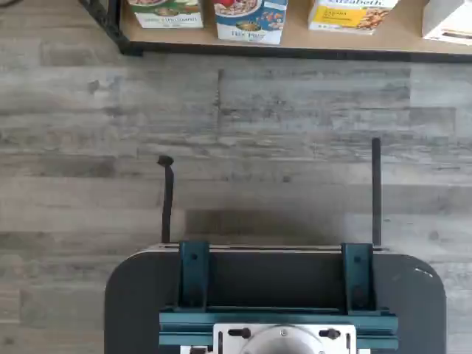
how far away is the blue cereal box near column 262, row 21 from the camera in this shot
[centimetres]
I'd say 80.6 cm.

